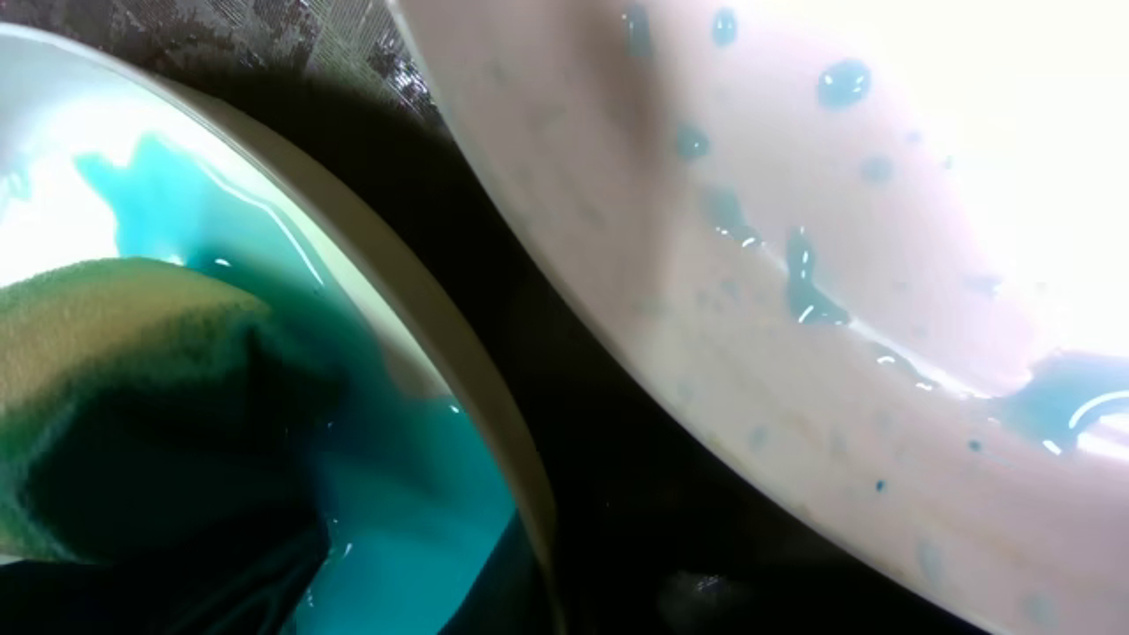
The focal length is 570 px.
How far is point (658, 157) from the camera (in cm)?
6.1
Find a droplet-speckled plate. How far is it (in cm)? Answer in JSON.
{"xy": [801, 179], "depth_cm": 6.0}
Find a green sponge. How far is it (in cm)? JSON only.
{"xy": [163, 387], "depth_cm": 9.0}
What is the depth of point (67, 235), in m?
0.123
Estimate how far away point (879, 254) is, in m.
0.060
